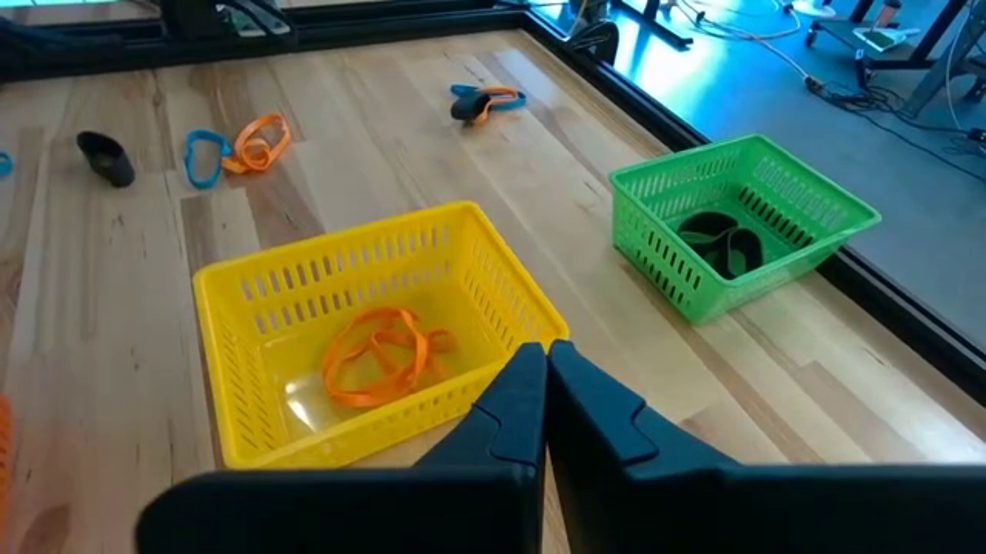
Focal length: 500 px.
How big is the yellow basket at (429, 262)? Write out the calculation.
Actual span ≈ 15.1 cm
Opposite edges: (212, 381), (544, 296)
Span in pixels = √((544 - 212)² + (381 - 296)²) = 343 px
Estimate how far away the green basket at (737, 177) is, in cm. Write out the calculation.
Actual span ≈ 15.1 cm
Opposite edges: (631, 261), (816, 172)
Span in pixels = √((816 - 631)² + (261 - 172)²) = 205 px
Depth = focal length · actual span / span in pixels = 500 · 15.1 / 205 = 36.8 cm
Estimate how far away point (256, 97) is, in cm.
46.4
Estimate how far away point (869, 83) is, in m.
2.705
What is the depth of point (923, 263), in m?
1.753
